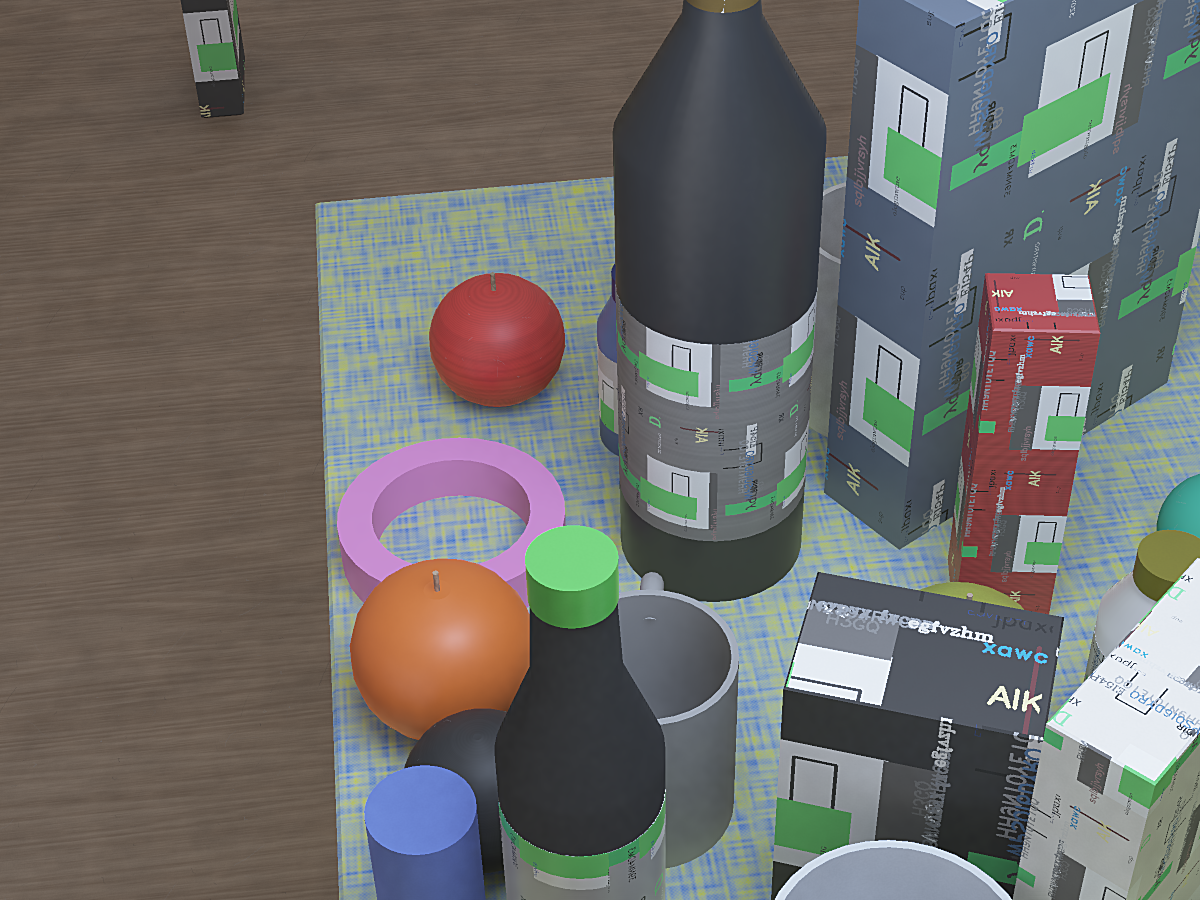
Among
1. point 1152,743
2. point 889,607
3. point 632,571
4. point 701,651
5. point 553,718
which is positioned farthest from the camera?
point 632,571

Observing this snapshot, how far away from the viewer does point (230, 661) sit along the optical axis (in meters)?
1.773

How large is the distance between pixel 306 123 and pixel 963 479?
1657 millimetres

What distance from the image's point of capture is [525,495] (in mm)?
975

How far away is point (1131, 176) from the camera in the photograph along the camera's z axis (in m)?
0.927

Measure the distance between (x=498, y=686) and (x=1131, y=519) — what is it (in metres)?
0.338

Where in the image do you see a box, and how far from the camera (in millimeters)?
[1023,433], 859 millimeters

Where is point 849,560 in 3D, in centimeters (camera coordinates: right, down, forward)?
(12.0, 5.3, 96.8)

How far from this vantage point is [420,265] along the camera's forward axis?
115.4cm

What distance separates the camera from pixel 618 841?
69.8cm

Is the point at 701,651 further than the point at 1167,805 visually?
Yes

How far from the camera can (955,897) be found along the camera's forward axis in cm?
70.2

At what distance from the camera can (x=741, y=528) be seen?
0.919 m

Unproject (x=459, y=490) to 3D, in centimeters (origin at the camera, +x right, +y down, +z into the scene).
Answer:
(-7.0, 2.0, 100.5)

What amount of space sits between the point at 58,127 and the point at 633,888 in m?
1.919

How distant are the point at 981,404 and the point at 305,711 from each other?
99.8cm

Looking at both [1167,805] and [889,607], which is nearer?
[1167,805]

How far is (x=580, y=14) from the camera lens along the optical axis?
2.613 m
